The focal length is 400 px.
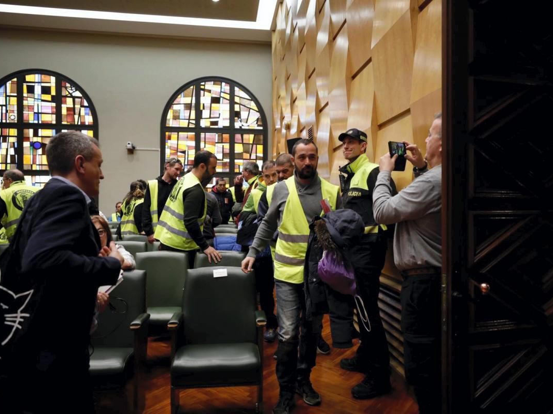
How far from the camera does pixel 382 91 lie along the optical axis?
2.63m

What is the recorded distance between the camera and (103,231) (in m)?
1.80

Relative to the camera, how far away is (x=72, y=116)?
27.5 ft

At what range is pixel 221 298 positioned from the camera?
2353 mm

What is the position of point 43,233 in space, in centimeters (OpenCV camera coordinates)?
(-64, 7, 110)

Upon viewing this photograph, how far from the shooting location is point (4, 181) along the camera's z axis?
4472 millimetres

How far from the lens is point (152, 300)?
9.56 ft

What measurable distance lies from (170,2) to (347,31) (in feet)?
17.2

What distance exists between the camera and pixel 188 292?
234 centimetres

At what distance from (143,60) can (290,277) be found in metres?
7.89

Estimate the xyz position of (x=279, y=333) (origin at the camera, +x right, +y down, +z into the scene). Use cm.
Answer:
(2, 65, 204)

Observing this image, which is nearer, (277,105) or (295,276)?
(295,276)

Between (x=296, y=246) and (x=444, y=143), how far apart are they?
0.97m

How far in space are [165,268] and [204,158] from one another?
0.88m

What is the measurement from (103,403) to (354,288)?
1.47m

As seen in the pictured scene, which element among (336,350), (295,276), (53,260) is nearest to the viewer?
(53,260)

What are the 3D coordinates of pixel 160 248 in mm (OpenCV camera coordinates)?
(-960, 347, 3316)

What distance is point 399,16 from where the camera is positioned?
234 centimetres

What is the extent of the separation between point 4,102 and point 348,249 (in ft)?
29.2

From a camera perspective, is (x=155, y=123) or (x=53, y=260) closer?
(x=53, y=260)

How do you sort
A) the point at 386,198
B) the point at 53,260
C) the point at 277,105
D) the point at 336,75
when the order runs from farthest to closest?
the point at 277,105
the point at 336,75
the point at 386,198
the point at 53,260

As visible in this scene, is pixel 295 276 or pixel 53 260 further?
pixel 295 276

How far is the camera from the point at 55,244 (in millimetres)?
1093
